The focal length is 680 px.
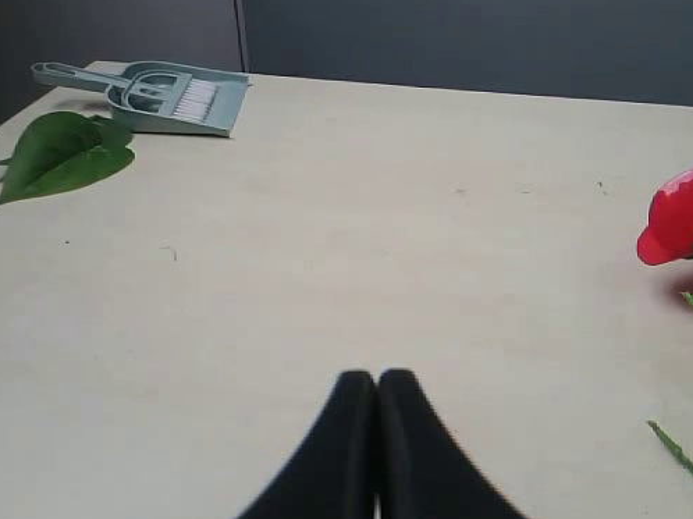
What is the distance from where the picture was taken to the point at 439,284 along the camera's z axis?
41.3cm

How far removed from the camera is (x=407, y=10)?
2.832 ft

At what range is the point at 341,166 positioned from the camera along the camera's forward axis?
0.535m

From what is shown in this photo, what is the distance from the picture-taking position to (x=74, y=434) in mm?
322

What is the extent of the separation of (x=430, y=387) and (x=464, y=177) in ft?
0.729

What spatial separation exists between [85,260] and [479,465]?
0.268m

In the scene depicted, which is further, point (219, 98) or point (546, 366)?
point (219, 98)

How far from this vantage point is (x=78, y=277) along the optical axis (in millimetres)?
416

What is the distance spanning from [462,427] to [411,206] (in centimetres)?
19.9

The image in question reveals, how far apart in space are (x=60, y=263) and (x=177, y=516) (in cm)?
20.3

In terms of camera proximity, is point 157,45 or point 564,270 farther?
point 157,45

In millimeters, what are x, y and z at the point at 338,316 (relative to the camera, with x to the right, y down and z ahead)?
(-4, 32, 387)

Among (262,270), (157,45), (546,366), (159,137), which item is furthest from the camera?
(157,45)

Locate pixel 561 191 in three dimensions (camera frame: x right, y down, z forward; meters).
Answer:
(0.160, -0.051, 0.505)

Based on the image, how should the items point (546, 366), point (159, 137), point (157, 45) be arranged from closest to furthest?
point (546, 366) < point (159, 137) < point (157, 45)

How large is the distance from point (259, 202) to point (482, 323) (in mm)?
190

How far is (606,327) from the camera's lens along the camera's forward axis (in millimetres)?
382

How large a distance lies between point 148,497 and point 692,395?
261 mm

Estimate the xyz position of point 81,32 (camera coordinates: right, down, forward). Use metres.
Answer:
(-0.389, -0.334, 1.019)

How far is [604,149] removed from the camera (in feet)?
1.840

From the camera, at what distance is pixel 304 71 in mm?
974

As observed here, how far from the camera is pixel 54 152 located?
50.8cm

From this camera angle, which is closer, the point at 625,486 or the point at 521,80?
the point at 625,486
